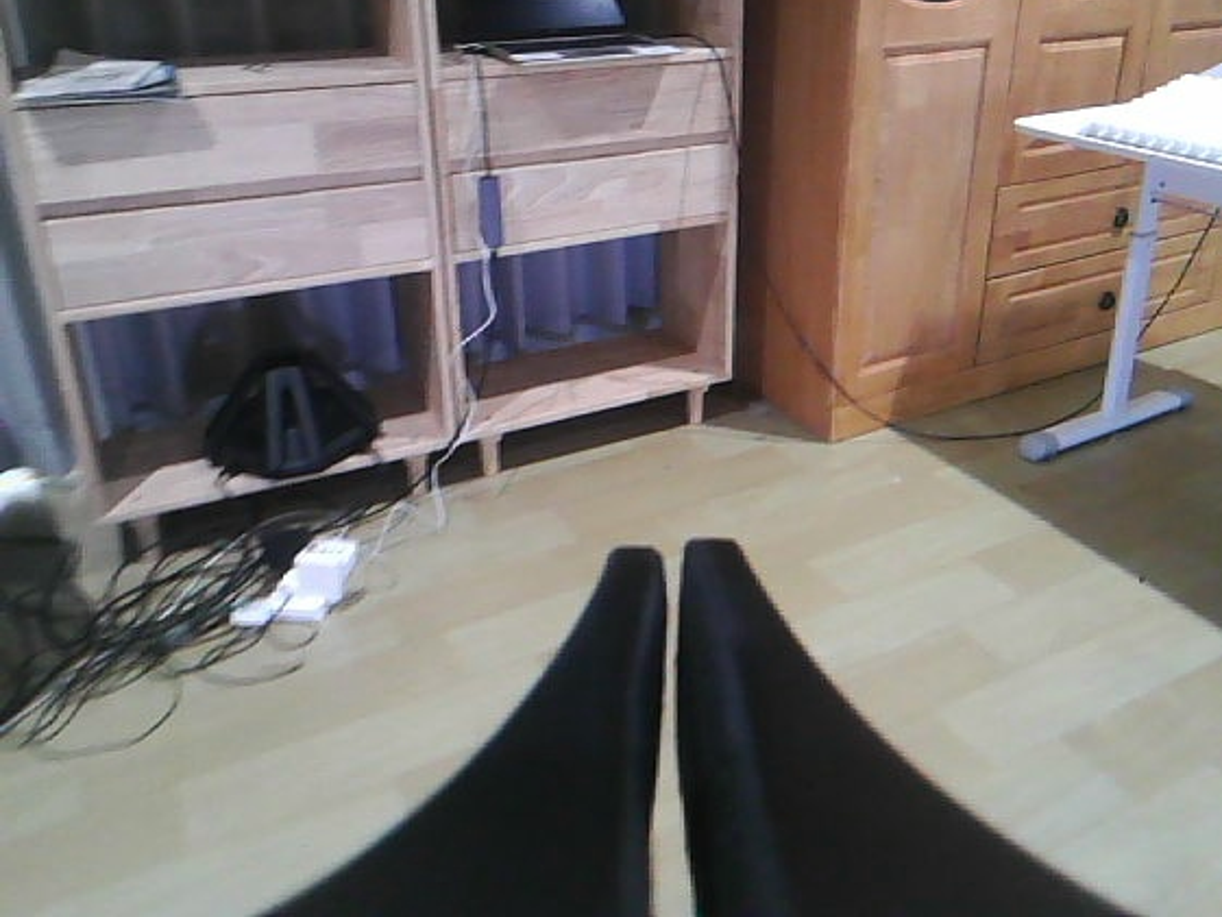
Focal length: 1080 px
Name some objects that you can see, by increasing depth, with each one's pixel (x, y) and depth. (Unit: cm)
- stack of papers: [75, 79]; 154.5 cm
- white power strip: [319, 573]; 158.5 cm
- black backpack: [288, 414]; 170.5 cm

